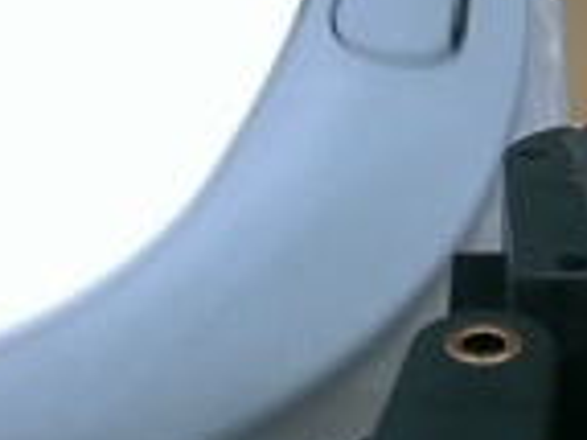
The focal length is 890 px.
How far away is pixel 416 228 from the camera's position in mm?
119

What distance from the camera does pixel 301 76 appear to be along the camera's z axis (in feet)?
0.46

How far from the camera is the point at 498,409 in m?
0.07

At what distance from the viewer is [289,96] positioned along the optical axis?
0.14 metres

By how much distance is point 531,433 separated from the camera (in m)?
0.06

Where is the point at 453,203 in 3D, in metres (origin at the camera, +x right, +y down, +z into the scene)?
(0.022, -0.002, 0.122)

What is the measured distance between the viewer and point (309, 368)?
0.11 m

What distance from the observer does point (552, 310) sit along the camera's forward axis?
0.08 m

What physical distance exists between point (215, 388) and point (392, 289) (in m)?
0.03

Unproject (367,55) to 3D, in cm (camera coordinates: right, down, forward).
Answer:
(1.2, -2.5, 14.0)

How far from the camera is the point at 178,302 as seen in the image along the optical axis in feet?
0.40

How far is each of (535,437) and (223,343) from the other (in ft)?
0.20

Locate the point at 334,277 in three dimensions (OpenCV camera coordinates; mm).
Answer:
(6, 8, 120)

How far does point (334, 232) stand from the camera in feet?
0.40
